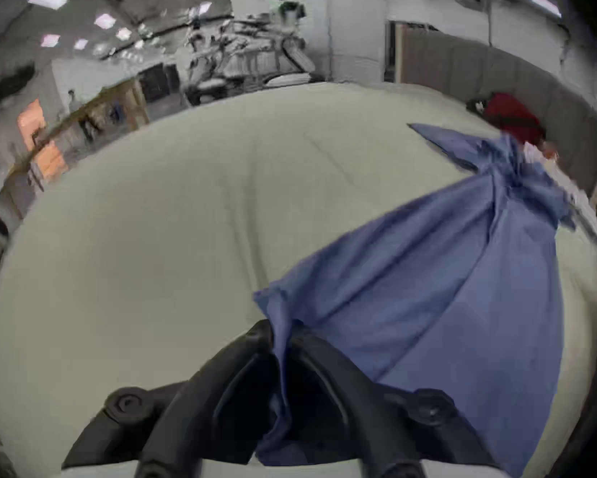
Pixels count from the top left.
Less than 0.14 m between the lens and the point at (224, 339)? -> Yes
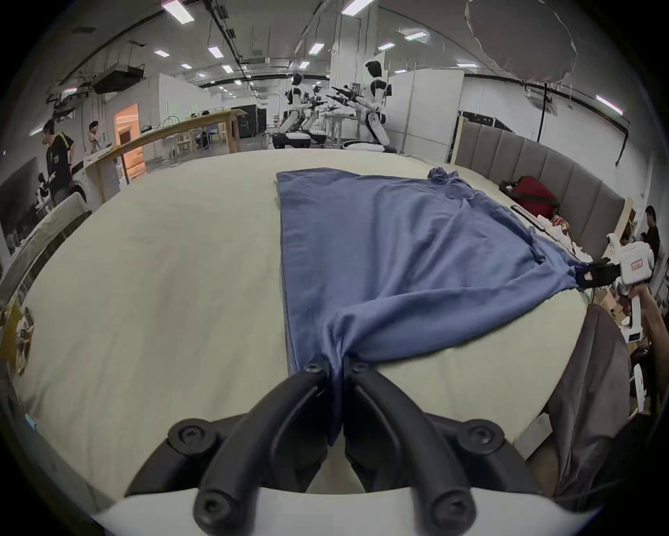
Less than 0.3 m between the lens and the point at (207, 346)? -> Yes
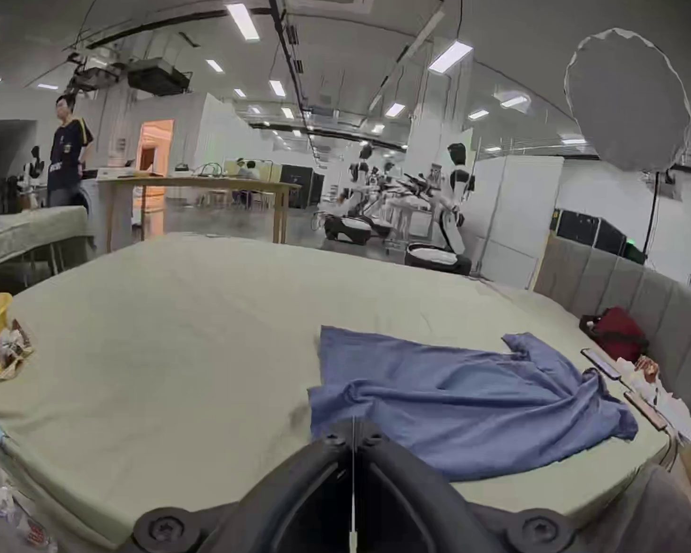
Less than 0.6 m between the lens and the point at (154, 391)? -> Yes
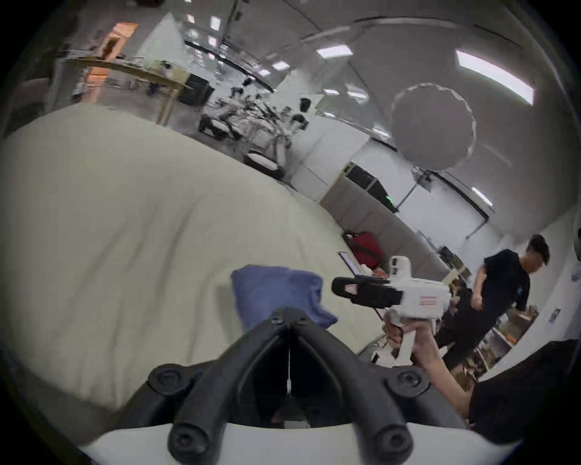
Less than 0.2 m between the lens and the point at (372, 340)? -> No
